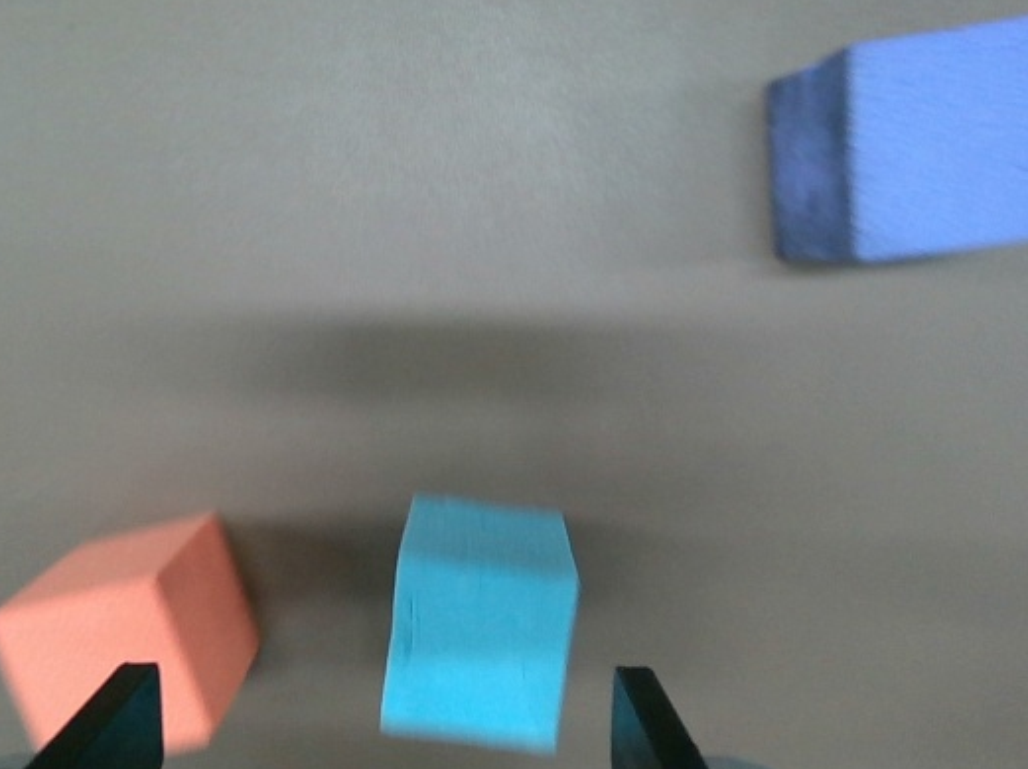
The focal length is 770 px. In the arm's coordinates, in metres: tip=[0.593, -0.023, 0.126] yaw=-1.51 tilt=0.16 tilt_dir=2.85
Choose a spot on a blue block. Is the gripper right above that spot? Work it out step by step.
Blue block: at (916, 144)
Spot straight below the gripper: (430, 475)
Error right in the picture: about 0.139 m
Error up in the picture: about 0.115 m
Picture right, in the arm's axes = (cos(yaw), sin(yaw)) = (cos(-1.51), sin(-1.51)) = (0.061, -0.998)
Picture up, in the arm's axes = (-sin(yaw), cos(yaw)) = (0.998, 0.061)
Move = error right * picture right + error up * picture up = 0.139 * (0.061, -0.998) + 0.115 * (0.998, 0.061) = (0.123, -0.132) m
New position = tip + move = (0.593, -0.023) + (0.123, -0.132) = (0.716, -0.155) m
Distance to move = sqrt(0.123^2 + (-0.132)^2) = 0.180 m
Lined up (within 0.02 m)? 0.180 >= 0.02, so no
